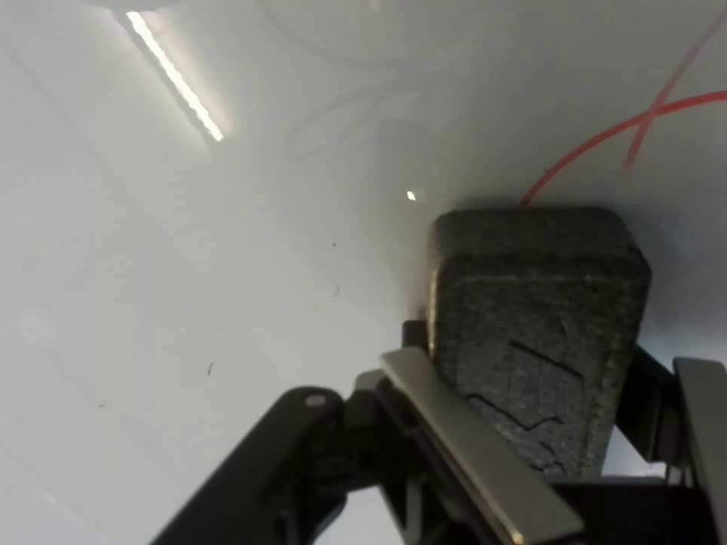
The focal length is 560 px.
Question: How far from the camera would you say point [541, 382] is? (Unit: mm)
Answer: 132 millimeters

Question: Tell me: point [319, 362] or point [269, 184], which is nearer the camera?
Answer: point [269, 184]

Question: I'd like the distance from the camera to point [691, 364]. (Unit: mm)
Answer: 125 millimeters

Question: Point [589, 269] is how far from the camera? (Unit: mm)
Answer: 119 millimeters

